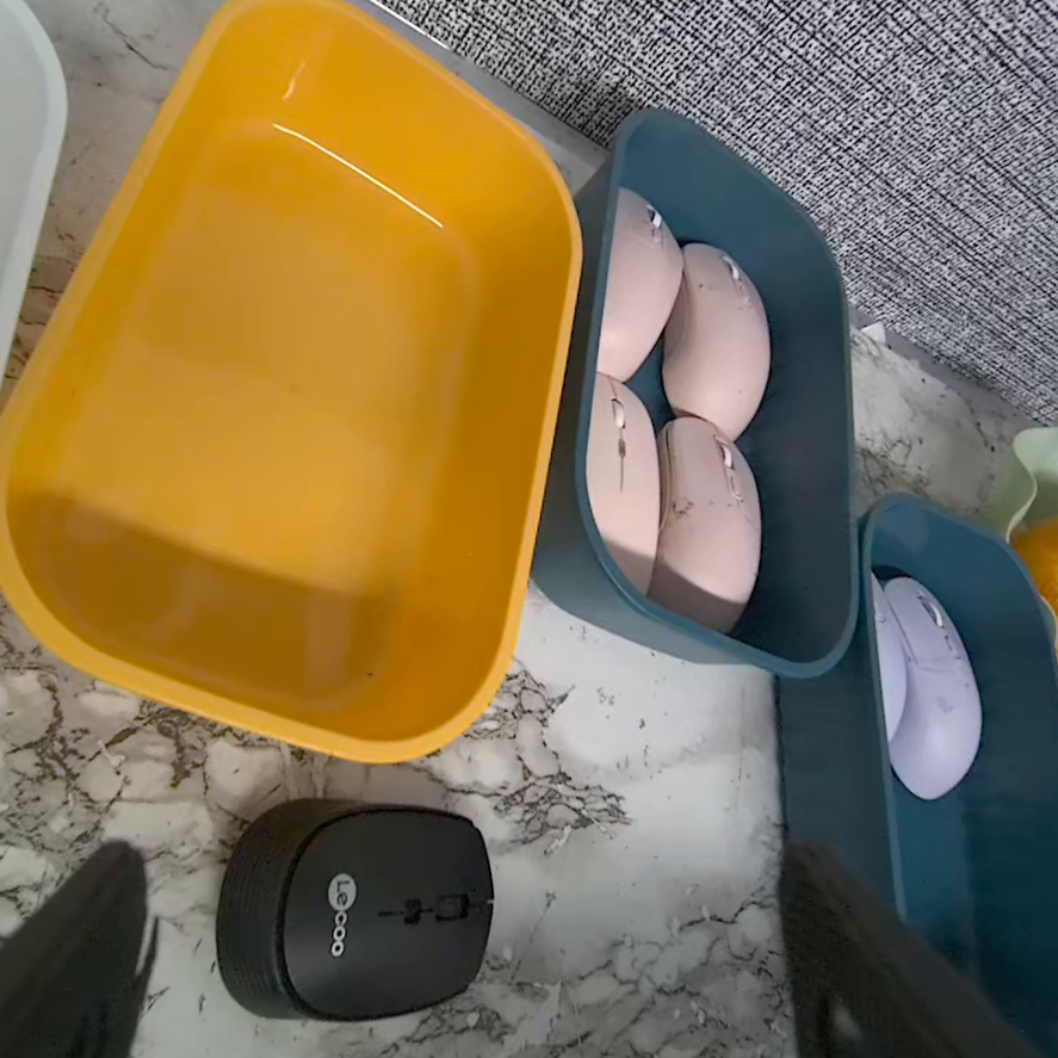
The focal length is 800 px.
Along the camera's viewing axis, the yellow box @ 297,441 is 31 centimeters out.
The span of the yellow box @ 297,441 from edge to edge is 16 centimeters.
